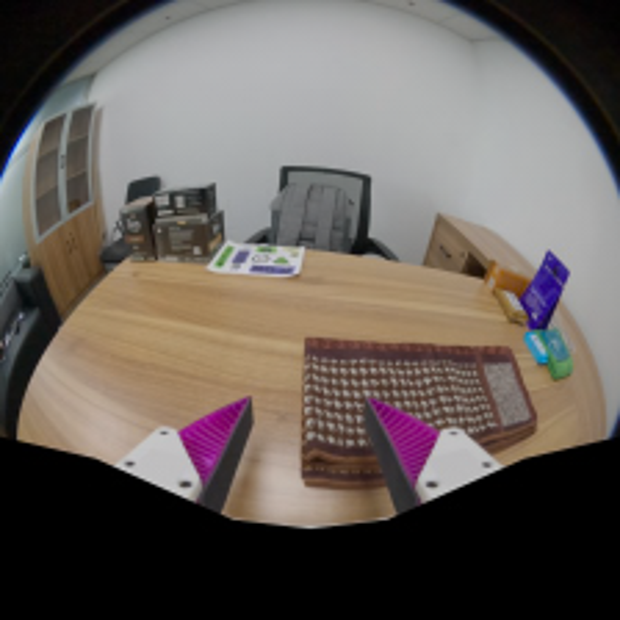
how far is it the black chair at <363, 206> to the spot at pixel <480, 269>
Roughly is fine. 0.59 m.
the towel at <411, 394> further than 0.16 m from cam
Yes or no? Yes.
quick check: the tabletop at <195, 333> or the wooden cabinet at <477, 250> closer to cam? The tabletop.
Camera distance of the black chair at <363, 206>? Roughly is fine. 0.98 m.
